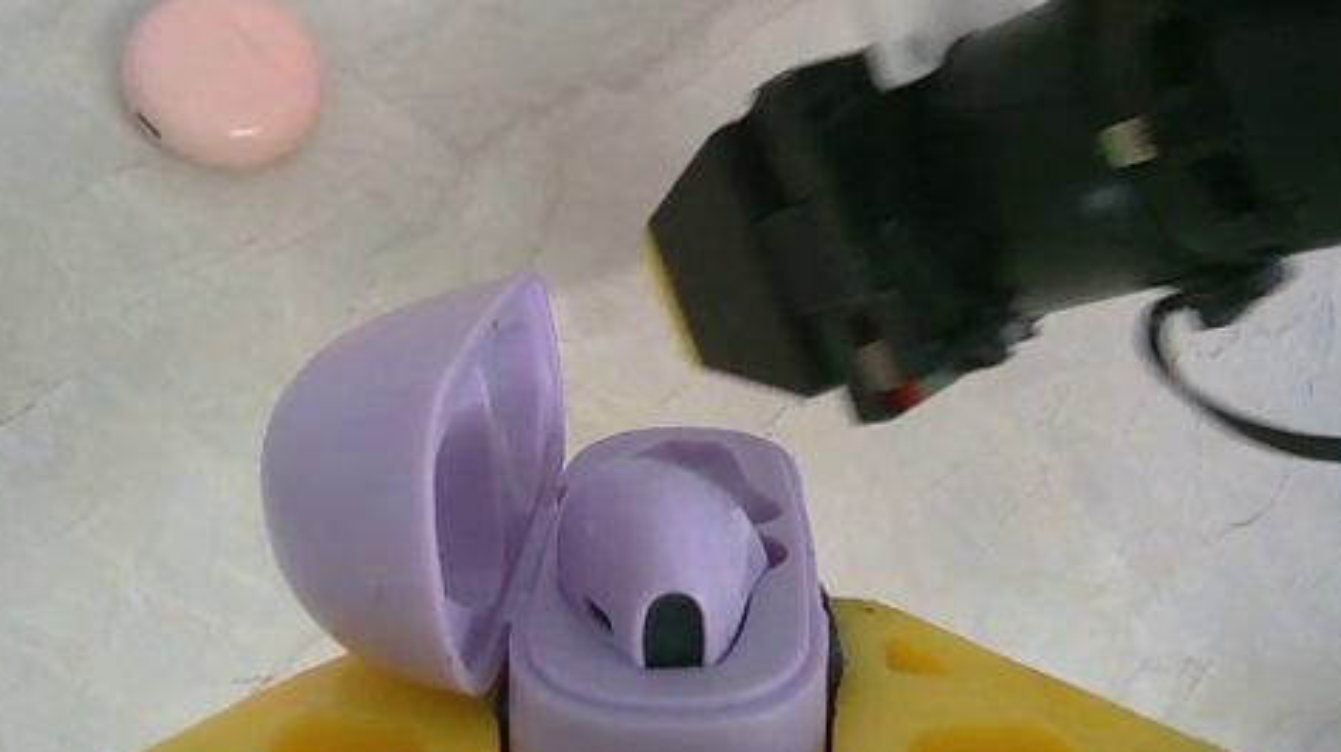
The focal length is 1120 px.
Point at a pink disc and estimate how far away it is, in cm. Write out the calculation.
Location: (222, 77)
Edges: (120, 77), (323, 77)
Apparent size = 323 - 120 = 203 px
Real size: about 4.9 cm
Depth = focal length * real size / apparent size = 1120 * 4.9 / 203 = 27.0 cm
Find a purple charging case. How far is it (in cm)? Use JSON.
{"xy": [660, 716], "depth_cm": 6.0}
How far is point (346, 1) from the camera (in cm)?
33.0
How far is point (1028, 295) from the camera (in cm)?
20.5
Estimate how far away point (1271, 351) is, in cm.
48.9
